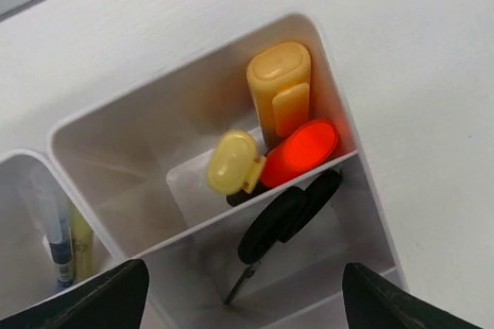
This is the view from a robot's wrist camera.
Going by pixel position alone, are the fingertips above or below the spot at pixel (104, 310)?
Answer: Above
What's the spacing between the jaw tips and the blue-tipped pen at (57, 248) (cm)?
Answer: 9.5 cm
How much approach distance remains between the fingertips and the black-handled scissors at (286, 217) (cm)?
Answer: 3.2 cm
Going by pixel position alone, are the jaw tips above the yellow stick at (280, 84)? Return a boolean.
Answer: False
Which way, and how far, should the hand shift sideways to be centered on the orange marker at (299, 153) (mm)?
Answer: 20 mm right
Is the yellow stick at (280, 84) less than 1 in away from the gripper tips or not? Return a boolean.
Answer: False
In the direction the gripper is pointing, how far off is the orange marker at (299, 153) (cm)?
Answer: 3.6 cm
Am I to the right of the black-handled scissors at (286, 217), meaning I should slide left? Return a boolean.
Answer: False
